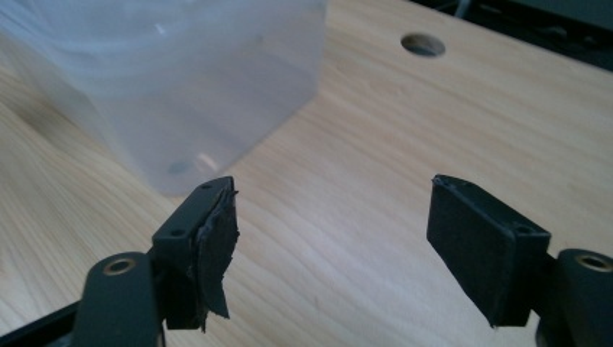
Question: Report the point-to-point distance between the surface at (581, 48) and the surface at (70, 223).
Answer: roughly 2097 mm

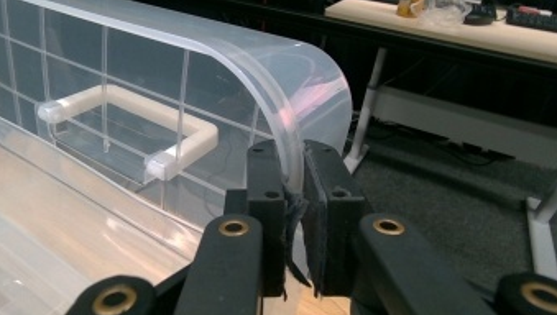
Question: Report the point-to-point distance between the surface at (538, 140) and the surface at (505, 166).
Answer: roughly 480 mm

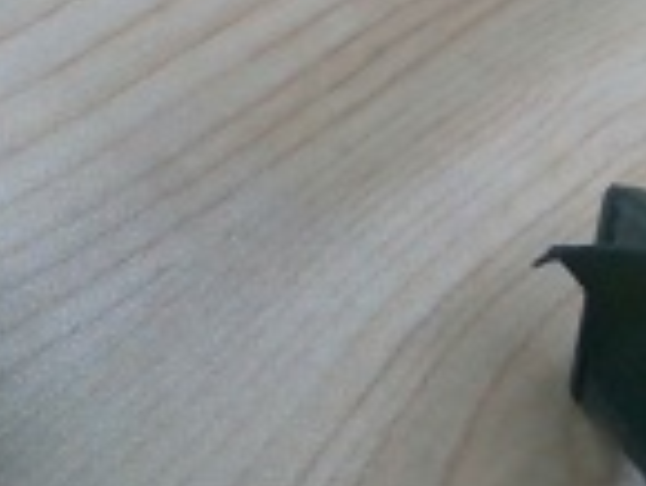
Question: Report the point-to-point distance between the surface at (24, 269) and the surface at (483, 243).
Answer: roughly 54 mm

